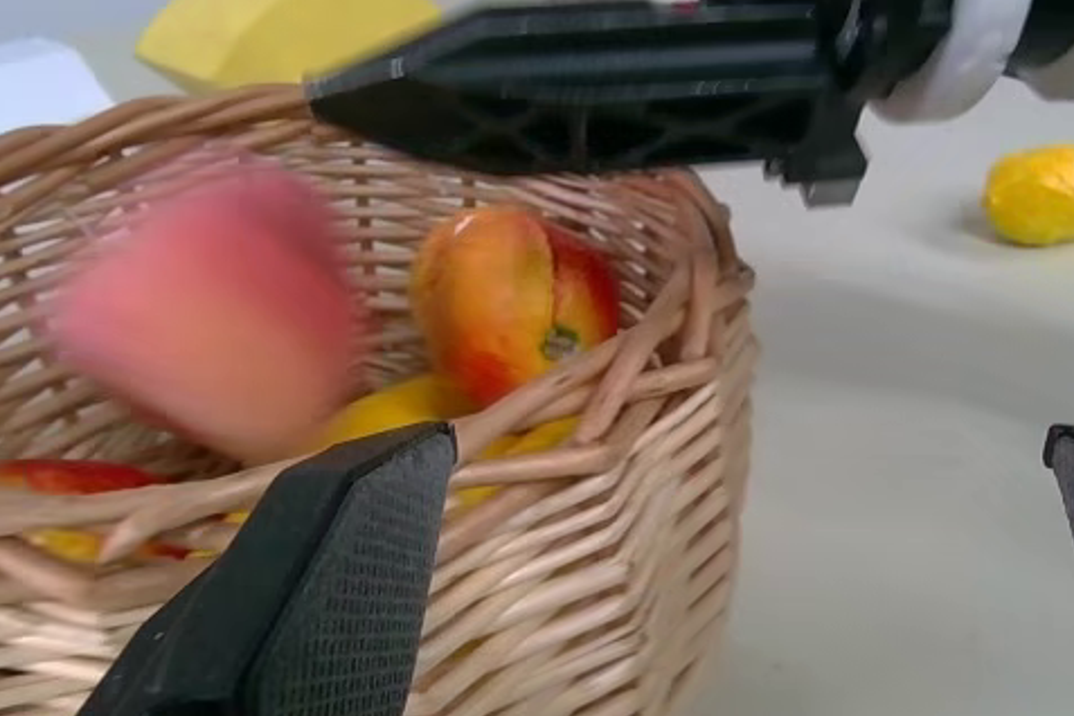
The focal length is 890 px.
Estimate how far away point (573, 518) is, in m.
0.139
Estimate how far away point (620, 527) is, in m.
0.149
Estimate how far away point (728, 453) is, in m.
0.179
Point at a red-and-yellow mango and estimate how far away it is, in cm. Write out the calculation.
Pixel: (512, 298)
Opposite edges: (421, 338), (586, 246)
Span in pixels = sqrt((586 - 421)^2 + (338 - 246)^2) = 189 px
Real span: about 4.9 cm
Depth = focal length * real span / span in pixels = 890 * 4.9 / 189 = 23.1 cm
